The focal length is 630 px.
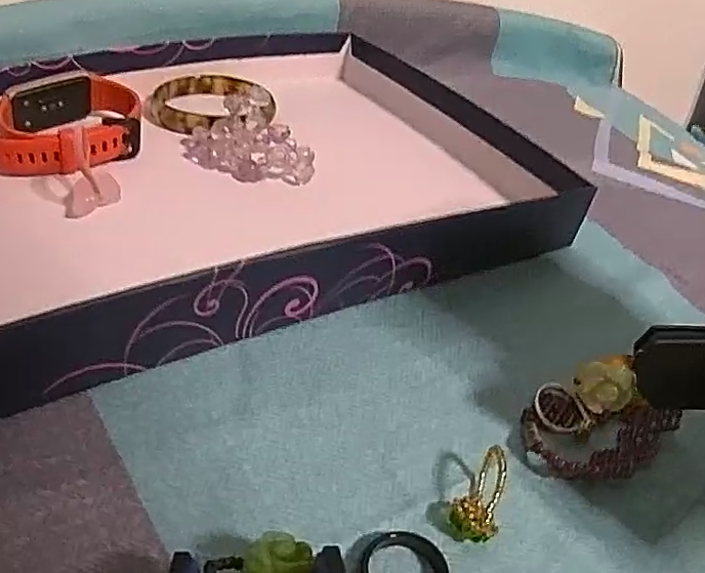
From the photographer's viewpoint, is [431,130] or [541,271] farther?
[431,130]

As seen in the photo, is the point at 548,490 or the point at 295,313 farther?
the point at 295,313

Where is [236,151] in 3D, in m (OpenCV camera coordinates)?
(-0.047, -0.058, 0.259)

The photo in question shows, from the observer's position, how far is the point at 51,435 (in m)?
0.144

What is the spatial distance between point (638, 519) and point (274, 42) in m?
0.297

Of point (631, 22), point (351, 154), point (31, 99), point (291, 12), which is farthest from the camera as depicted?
point (631, 22)

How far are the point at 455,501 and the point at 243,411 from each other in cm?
6.2

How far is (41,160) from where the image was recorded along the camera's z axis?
22.9cm

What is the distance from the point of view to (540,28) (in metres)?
0.553

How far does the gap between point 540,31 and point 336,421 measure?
20.26 inches

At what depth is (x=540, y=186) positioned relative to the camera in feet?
0.937

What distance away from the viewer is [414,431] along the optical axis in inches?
6.82

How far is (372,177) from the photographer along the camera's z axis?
0.283 meters

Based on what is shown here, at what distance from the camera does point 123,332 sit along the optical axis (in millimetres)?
153

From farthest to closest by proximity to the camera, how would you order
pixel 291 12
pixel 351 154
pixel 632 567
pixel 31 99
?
pixel 291 12
pixel 351 154
pixel 31 99
pixel 632 567

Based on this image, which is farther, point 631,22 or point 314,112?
point 631,22

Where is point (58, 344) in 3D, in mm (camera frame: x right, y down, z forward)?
(-71, 13, 142)

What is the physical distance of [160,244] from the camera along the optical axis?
8.35 inches

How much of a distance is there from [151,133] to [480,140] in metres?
0.159

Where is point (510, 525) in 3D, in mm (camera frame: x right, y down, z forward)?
(44, 61, 155)

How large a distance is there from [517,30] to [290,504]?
517 mm

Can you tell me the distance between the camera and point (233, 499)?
5.62 inches

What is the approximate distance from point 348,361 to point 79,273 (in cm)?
9.2
